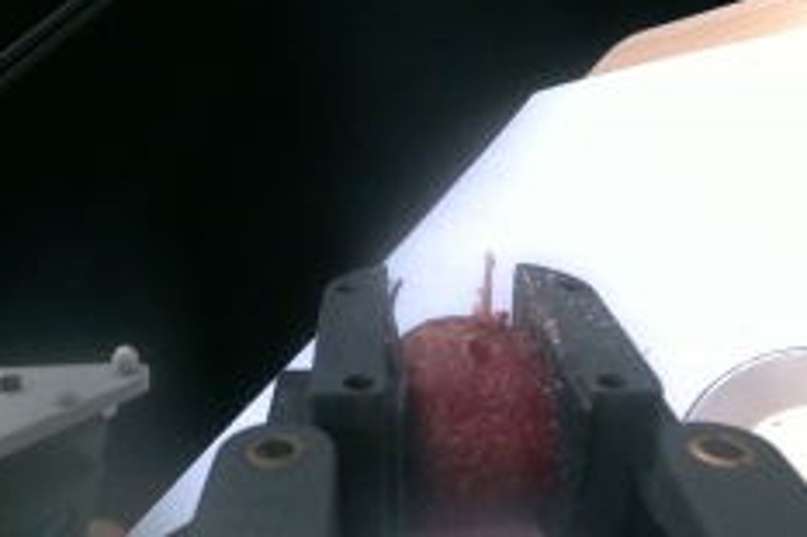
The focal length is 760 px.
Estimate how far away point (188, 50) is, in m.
1.21
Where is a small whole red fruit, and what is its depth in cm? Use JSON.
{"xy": [479, 403], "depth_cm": 8.8}
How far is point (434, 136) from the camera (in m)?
1.42
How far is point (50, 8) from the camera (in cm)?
112.2
